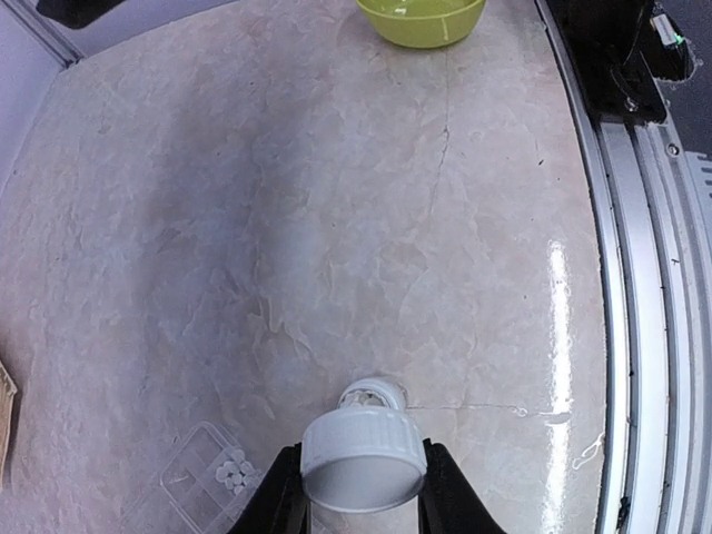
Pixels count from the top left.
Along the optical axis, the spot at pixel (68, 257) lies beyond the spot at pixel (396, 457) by 24.2 centimetres.
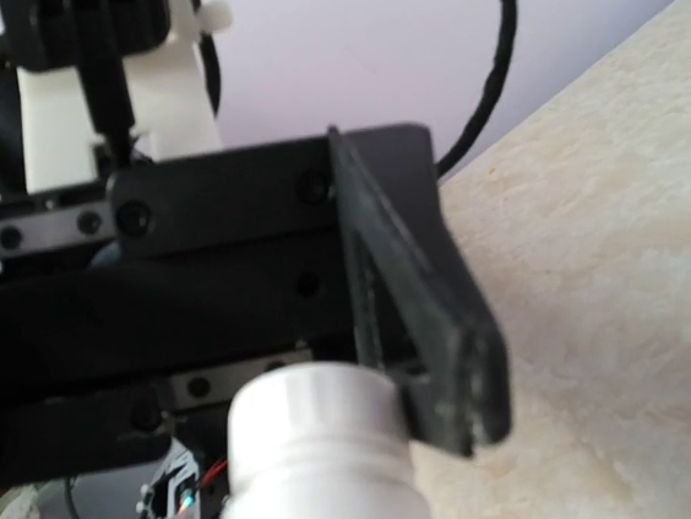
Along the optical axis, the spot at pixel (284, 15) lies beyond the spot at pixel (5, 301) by 51.6 centimetres.
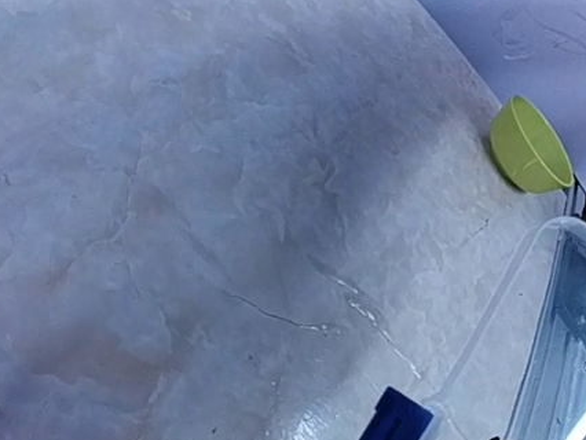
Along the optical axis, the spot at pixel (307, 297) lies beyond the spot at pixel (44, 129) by 4.6 centimetres.
